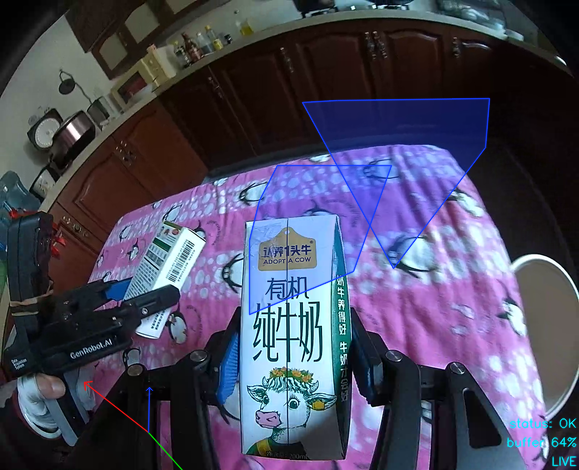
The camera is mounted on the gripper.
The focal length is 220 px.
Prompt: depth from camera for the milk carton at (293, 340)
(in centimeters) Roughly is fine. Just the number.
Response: 9

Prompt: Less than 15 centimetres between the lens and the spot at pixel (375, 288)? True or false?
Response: false

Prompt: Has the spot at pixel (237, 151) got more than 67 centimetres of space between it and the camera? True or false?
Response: true

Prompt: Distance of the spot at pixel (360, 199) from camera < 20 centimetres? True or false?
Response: false

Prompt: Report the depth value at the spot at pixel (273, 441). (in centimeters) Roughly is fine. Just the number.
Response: 7

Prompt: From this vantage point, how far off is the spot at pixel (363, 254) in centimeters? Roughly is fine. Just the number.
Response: 22

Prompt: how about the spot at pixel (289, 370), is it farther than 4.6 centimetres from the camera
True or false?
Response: true

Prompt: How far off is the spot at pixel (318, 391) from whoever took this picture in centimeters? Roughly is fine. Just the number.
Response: 8

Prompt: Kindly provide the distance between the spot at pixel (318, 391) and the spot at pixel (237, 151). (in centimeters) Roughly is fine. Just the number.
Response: 143

